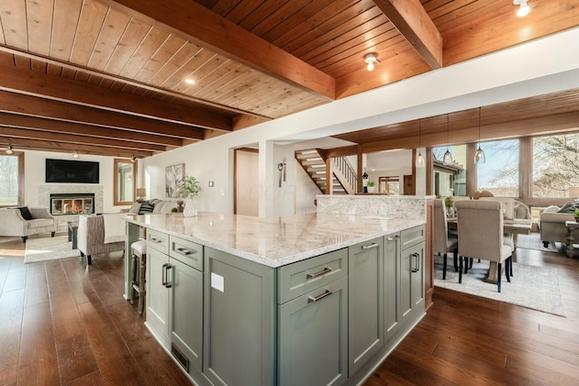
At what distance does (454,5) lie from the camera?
1912mm

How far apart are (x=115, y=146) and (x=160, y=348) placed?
20.7ft

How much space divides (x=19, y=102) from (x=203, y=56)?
3.21m

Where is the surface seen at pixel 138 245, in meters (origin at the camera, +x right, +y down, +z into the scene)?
(-1.51, 0.52, 2.56)

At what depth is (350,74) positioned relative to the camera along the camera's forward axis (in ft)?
10.1

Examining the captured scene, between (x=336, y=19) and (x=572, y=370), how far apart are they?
3036mm

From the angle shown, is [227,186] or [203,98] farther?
[227,186]

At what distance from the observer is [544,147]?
6.40 metres

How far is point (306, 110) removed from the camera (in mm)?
3767

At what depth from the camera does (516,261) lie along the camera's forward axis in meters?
4.27

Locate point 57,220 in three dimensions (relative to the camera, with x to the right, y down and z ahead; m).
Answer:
(-7.00, 0.83, 7.71)

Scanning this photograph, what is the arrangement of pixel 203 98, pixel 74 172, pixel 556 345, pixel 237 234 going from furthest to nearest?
pixel 74 172 > pixel 203 98 > pixel 556 345 > pixel 237 234

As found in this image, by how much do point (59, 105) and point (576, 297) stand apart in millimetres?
7282

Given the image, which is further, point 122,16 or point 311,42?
point 311,42

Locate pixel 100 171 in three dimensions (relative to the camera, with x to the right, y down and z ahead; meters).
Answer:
(-6.40, -0.71, 8.65)

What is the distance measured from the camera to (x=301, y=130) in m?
3.82

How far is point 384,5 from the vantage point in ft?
5.05

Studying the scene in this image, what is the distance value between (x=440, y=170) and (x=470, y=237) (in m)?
5.84

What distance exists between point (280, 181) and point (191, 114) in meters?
1.93

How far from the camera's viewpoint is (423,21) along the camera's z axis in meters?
1.96

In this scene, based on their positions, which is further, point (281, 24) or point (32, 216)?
point (32, 216)

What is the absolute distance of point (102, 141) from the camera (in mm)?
6253

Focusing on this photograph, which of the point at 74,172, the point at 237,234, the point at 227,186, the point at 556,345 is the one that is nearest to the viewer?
the point at 237,234
